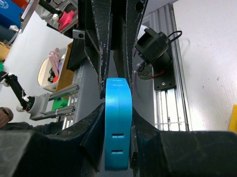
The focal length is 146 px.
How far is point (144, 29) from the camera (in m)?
0.428
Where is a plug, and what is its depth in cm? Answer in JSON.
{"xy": [117, 111], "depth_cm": 9.4}
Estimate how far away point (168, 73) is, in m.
0.470
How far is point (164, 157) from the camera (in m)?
0.031
